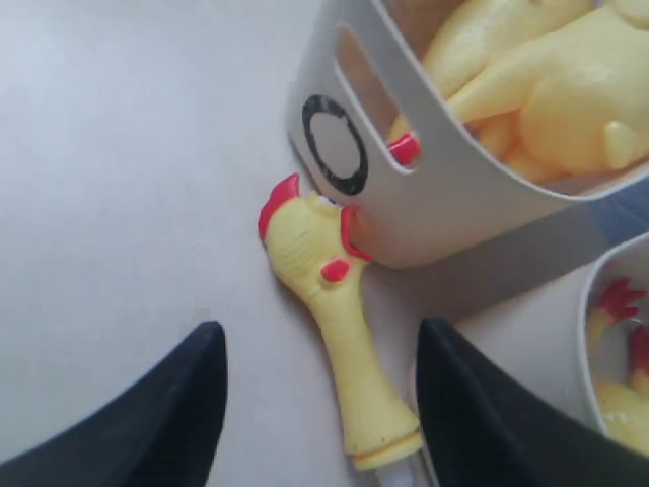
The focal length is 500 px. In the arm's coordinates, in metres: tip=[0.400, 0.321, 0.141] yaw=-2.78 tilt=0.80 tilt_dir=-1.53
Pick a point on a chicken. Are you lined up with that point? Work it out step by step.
Chicken: pixel (302, 230)
Where the gripper would land if it went straight down: (217, 393)
Gap right in the picture ≈ 0.034 m
Gap up in the picture ≈ 0.083 m
Picture right, in the arm's axes = (cos(yaw), sin(yaw)) = (cos(-2.78), sin(-2.78)) = (-0.935, -0.354)
Picture up, in the arm's axes = (-sin(yaw), cos(yaw)) = (0.354, -0.935)
Move = gap right × picture right + gap up × picture up = 0.034 × (-0.935, -0.354) + 0.083 × (0.354, -0.935) = (-0.002, -0.090) m
New position = tip + move = (0.400, 0.321) + (-0.002, -0.090) = (0.398, 0.231) m
Distance to move = √((-0.002)² + (-0.090)²) = 0.090 m
Lined up (within 0.02 m)? 0.090 ≥ 0.02, so no
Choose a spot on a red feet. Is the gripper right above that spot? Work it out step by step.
Red feet: pixel (619, 299)
Where the gripper would land if it went straight down: (217, 393)
Gap right in the picture ≈ 0.282 m
Gap up in the picture ≈ 0.074 m
Picture right, in the arm's axes = (cos(yaw), sin(yaw)) = (cos(-2.78), sin(-2.78)) = (-0.935, -0.354)
Picture up, in the arm's axes = (-sin(yaw), cos(yaw)) = (0.354, -0.935)
Move = gap right × picture right + gap up × picture up = 0.282 × (-0.935, -0.354) + 0.074 × (0.354, -0.935) = (-0.237, -0.169) m
New position = tip + move = (0.400, 0.321) + (-0.237, -0.169) = (0.163, 0.152) m
Distance to move = √((-0.237)² + (-0.169)²) = 0.291 m
Lined up (within 0.02 m)? 0.291 ≥ 0.02, so no
